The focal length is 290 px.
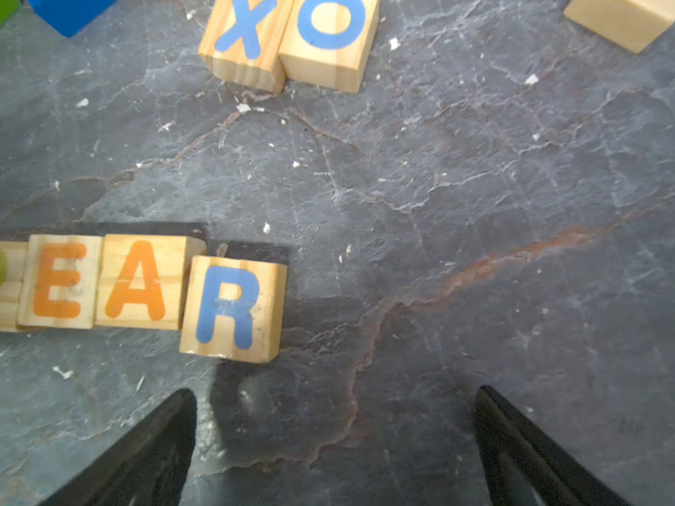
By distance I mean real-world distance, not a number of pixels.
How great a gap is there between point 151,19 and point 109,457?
0.15 m

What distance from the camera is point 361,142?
0.359 feet

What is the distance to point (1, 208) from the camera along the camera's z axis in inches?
4.61

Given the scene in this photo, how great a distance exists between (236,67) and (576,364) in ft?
0.49

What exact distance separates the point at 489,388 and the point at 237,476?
87 mm

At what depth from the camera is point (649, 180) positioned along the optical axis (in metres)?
0.10

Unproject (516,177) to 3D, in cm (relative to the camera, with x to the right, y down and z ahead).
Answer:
(6.3, -2.5, 10.4)

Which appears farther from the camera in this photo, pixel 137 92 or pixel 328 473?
pixel 137 92

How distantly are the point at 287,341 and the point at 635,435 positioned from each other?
113 mm

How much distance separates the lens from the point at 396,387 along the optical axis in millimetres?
100

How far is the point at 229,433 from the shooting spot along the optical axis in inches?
4.01

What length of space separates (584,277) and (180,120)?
0.16 m

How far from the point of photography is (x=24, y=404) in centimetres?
10.8

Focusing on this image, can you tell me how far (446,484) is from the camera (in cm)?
9.6

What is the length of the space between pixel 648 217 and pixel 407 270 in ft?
0.27

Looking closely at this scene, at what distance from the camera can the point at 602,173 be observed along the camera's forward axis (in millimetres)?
102

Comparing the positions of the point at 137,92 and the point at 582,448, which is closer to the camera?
the point at 582,448

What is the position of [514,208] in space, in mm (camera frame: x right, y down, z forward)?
(62, -15, 103)

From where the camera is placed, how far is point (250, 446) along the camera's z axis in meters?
0.10

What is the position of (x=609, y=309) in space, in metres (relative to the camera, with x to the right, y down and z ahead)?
(0.089, 0.017, 0.097)
